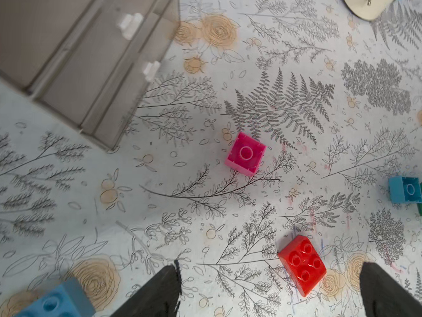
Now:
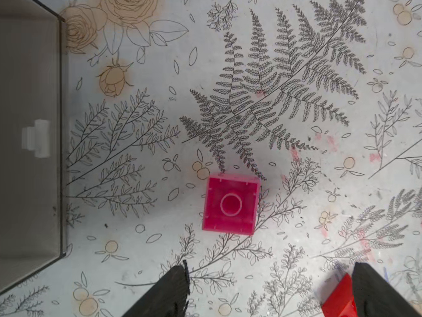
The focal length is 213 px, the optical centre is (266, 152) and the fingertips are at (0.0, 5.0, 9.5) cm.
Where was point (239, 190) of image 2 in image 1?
[253, 147]
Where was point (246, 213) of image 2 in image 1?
[253, 161]
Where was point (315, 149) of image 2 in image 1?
[295, 149]
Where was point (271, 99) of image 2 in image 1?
[278, 113]
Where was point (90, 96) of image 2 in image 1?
[176, 67]
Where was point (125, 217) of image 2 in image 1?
[166, 143]
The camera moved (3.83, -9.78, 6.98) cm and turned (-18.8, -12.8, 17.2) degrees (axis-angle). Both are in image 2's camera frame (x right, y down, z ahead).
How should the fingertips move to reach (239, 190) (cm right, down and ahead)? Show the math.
Match in image 1: (253, 147)
Lens distortion: small
Without the rotation = (253, 147) rotated by (18.8, 12.8, -17.2) degrees = (289, 71)
Parallax in y = 71 - 190 = -119 px
Pixels from centre = 71 - 152 = -81 px
Depth = (focal length * move down - pixels from centre * move ahead) / parallax = (213 * (-9.78) - (-81) * 6.98) / (-119) = (-2083.14 - (-565.38)) / (-119) = -1517.76 / (-119) = 12.8 cm
Right of the camera ≈ -1.6 cm
Down from the camera ≈ 2.1 cm
From the fingertips = (right, down, depth) - fingertips = (-1.6, 2.1, 12.8) - (0.0, 5.0, 9.5) = (-1.6, -2.9, 3.3) cm
Between the fingers? no
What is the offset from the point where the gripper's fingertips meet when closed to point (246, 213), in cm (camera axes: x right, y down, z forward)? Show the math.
Match in image 1: (253, 161)
Lens distortion: small
Without the rotation = (253, 161) rotated by (18.8, 12.8, -17.2) degrees = (294, 86)
Parallax in y = 86 - 213 = -127 px
Pixels from centre = 86 - 152 = -66 px
Depth = (focal length * move down - pixels from centre * move ahead) / parallax = (213 * (-9.78) - (-66) * 6.98) / (-127) = (-2083.14 - (-460.68)) / (-127) = -1622.46 / (-127) = 12.8 cm
Right of the camera ≈ -1.2 cm
Down from the camera ≈ 3.4 cm
From the fingertips = (right, down, depth) - fingertips = (-1.2, 3.4, 12.8) - (0.0, 5.0, 9.5) = (-1.2, -1.6, 3.3) cm
Between the fingers? no
